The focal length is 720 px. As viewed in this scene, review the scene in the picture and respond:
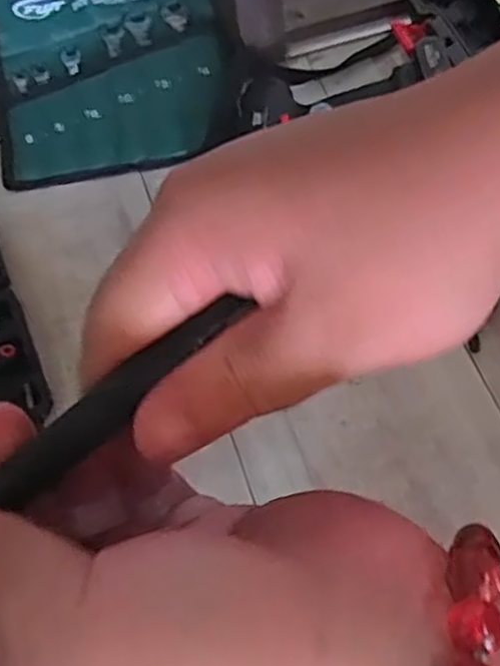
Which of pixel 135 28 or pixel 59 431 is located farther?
pixel 135 28

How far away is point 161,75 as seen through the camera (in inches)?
27.72

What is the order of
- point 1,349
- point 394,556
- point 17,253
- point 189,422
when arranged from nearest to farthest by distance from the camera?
1. point 394,556
2. point 189,422
3. point 1,349
4. point 17,253

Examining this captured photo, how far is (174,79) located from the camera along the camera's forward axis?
70.3cm

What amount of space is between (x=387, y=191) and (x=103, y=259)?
52.4 centimetres

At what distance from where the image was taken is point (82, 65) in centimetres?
72.8

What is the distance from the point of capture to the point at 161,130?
0.689 meters

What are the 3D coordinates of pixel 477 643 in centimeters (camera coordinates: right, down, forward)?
(3.9, 5.3, 12.1)

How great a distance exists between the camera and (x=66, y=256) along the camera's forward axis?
0.646m

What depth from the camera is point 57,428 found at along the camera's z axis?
0.569ft

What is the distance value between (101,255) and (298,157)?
510 mm

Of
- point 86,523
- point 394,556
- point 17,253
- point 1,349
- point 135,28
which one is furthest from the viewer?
point 135,28

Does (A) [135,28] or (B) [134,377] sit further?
(A) [135,28]

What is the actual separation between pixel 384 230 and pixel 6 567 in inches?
3.86

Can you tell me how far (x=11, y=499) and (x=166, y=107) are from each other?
23.02 inches

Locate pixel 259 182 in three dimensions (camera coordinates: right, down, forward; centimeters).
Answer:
(0.2, -3.2, 15.4)

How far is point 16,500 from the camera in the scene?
173 mm

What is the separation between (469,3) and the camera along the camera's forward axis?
70.6 cm

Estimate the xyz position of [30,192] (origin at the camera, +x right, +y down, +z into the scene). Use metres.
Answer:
(-0.198, -0.130, 0.686)

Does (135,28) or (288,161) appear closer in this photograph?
(288,161)

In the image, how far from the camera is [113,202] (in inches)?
26.51

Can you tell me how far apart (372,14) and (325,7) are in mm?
51

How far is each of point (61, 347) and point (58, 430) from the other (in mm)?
432
